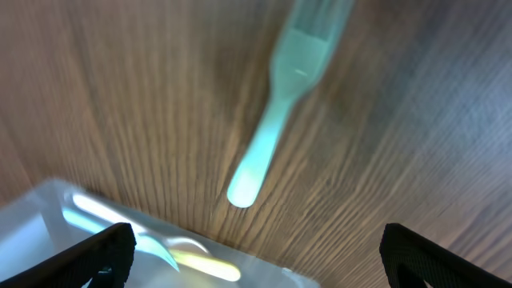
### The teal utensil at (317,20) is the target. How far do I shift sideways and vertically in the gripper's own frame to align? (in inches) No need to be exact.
Move the gripper 1 in right and 3 in up.

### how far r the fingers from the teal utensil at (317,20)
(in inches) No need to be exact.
It's 4 in.

